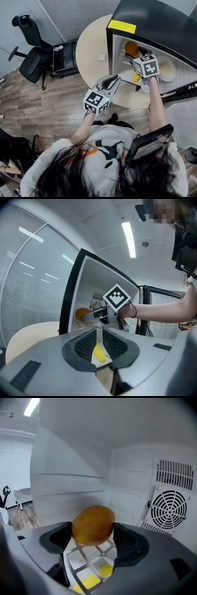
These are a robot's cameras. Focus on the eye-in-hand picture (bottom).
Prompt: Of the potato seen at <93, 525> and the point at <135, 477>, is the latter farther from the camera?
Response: yes

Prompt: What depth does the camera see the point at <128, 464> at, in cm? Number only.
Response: 12.5

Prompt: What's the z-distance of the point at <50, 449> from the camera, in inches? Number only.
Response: 2.5

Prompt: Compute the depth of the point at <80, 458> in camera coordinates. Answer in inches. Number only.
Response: 4.2

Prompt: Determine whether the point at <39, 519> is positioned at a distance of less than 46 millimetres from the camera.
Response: no

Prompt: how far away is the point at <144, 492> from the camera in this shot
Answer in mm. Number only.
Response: 110

